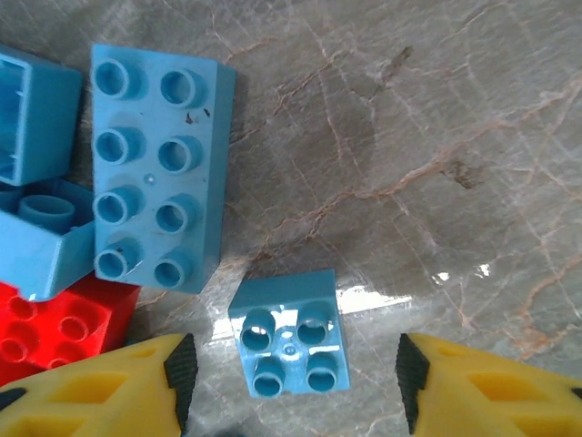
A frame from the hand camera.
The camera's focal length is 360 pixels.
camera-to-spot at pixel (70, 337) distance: 11 centimetres
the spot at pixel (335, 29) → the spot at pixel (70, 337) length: 12 centimetres
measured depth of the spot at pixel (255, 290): 11 centimetres
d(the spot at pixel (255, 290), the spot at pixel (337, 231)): 3 centimetres
